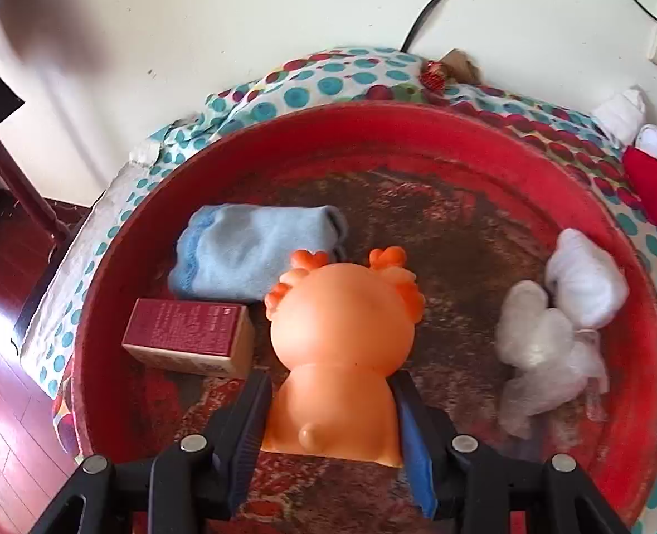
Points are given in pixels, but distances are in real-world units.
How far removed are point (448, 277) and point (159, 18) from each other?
590mm

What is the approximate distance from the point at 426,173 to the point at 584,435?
0.213 metres

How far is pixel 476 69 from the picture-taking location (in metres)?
0.346

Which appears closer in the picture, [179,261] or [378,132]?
[179,261]

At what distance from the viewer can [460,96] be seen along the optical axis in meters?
0.318

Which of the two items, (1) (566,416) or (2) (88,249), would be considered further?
(2) (88,249)

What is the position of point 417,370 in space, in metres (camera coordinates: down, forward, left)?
(0.053, 0.165, -0.045)

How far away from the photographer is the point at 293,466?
141 mm

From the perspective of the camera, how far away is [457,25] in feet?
1.018

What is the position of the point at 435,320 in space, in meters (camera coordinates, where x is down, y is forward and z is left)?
(0.029, 0.182, -0.059)

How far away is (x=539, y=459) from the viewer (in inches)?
5.07

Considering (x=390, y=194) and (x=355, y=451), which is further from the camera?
(x=390, y=194)

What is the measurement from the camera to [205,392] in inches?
6.47

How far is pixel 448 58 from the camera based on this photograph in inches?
13.51

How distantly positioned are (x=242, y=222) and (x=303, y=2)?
35.9 centimetres

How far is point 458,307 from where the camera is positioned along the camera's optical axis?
0.184m

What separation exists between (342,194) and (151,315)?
15.3 cm
